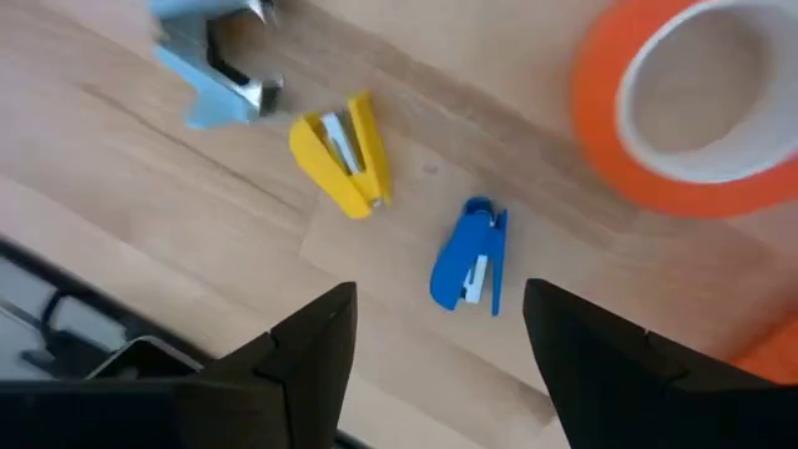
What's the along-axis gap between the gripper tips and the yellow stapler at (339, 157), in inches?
~1.6in.
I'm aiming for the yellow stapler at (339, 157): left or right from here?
Left.
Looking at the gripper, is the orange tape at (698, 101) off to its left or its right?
Right.
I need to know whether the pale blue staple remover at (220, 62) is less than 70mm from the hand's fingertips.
No.
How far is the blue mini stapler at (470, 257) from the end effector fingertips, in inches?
~1.3in.
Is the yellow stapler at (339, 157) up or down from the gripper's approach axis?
Up.
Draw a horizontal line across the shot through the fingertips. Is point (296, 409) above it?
No.
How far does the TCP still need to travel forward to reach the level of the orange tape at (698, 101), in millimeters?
~26mm.
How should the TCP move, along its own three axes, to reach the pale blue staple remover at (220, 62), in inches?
2.8in to the left, then 2.4in up, then 1.8in forward.
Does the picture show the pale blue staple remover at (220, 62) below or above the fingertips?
Above.
